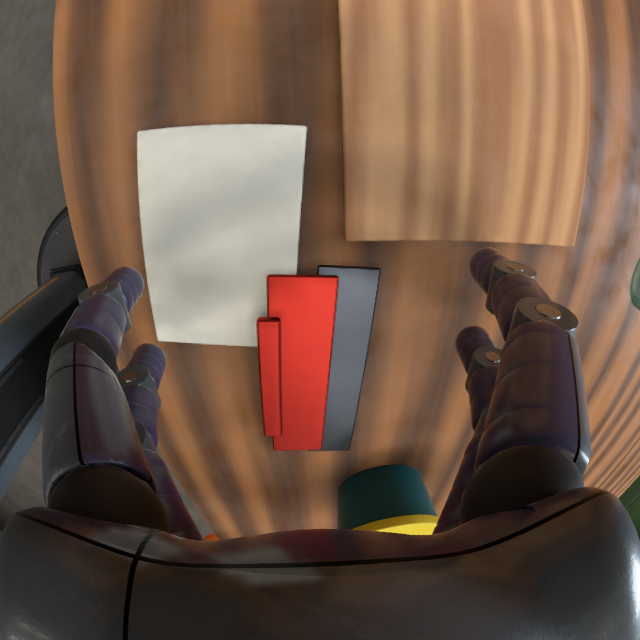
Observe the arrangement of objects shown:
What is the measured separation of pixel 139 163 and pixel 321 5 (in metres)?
0.12

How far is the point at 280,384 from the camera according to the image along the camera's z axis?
20.5cm

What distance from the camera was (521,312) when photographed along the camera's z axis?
0.08 meters

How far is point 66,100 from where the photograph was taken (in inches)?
4.55

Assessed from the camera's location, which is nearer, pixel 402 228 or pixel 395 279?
pixel 402 228

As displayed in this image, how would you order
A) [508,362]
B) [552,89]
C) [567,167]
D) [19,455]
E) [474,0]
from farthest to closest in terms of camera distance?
[19,455] → [567,167] → [552,89] → [474,0] → [508,362]

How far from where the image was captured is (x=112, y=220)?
6.15 inches

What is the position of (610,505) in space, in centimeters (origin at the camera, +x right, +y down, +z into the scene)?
(3.6, 2.3, 2.4)

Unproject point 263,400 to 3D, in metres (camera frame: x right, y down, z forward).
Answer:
(-0.038, 0.054, 0.210)

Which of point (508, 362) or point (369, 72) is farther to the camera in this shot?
point (369, 72)

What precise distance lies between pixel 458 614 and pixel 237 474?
296mm

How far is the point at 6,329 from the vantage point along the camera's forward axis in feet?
1.39

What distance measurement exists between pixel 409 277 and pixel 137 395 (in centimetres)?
15.6

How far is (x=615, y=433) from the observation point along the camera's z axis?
0.32m

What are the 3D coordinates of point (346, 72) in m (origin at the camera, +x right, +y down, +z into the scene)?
(0.012, -0.116, 0.121)

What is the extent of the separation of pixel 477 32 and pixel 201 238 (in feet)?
0.61

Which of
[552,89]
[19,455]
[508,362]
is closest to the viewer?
[508,362]

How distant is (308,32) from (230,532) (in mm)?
487

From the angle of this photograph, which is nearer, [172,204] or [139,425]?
[139,425]

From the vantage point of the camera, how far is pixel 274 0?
0.10m

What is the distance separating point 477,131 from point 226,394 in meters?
0.23

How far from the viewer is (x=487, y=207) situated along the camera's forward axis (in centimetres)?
15.7

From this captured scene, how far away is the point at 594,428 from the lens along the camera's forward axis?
0.976ft
